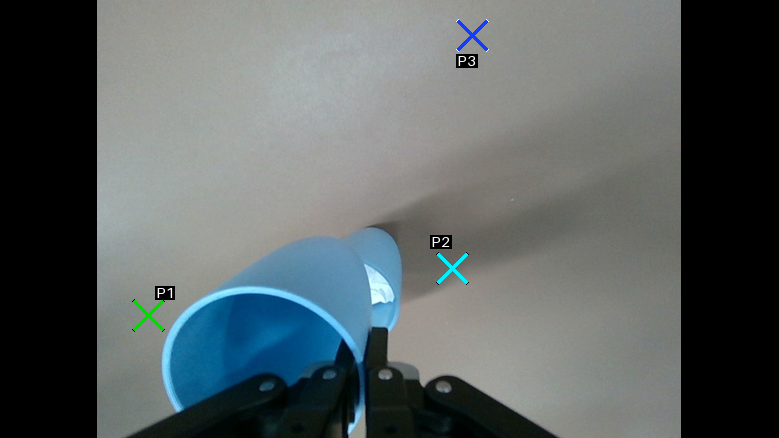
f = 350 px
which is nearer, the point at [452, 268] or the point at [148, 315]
the point at [452, 268]

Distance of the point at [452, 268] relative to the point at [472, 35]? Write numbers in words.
twenty-two centimetres

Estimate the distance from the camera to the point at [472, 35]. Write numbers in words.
thirty centimetres

